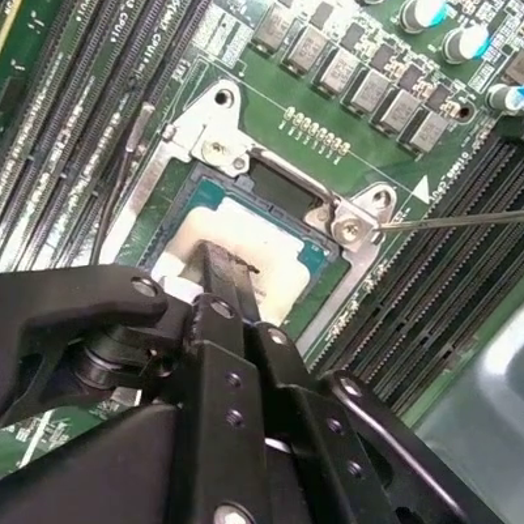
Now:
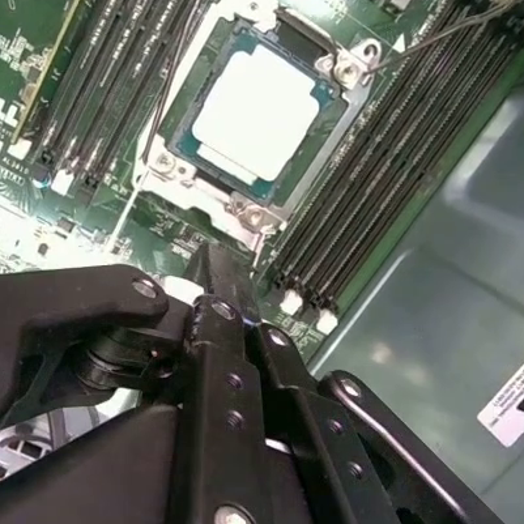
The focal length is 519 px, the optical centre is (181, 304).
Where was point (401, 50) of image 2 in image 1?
[424, 196]
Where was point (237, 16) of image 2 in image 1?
[194, 158]
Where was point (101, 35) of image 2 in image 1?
[8, 182]
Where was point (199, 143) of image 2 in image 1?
hidden
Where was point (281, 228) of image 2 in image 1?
hidden
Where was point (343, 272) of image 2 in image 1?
hidden
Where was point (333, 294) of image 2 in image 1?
hidden
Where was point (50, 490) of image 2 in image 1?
on the gripper
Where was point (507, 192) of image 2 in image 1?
out of view
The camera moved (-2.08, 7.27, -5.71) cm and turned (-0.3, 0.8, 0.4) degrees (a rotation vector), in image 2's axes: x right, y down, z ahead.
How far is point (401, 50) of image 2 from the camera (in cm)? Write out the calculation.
Same point in image 1: (424, 196)
Lens distortion: small
Corrected for the turn = (424, 196) rotated by (0.3, -0.8, -0.4) degrees = (415, 192)
Parallax in y = 192 - 50 = 142 px
Pixels from centre = 192 - 304 = -112 px
Depth = (focal length * move down - pixels from centre * move ahead) / parallax = (519 * 7.27 - (-112) * (-5.71)) / 142 = (3773.13 - 639.52) / 142 = 3133.61 / 142 = 22.1 cm
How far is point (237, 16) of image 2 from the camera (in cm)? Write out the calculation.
Same point in image 1: (194, 158)
Lens distortion: small
Corrected for the turn = (194, 158) rotated by (0.3, -0.8, -0.4) degrees = (186, 155)
Parallax in y = 155 - 16 = 139 px
Pixels from centre = 155 - 304 = -149 px
Depth = (focal length * move down - pixels from centre * move ahead) / parallax = (519 * 7.27 - (-149) * (-5.71)) / 139 = (3773.13 - 850.79) / 139 = 2922.34 / 139 = 21.0 cm
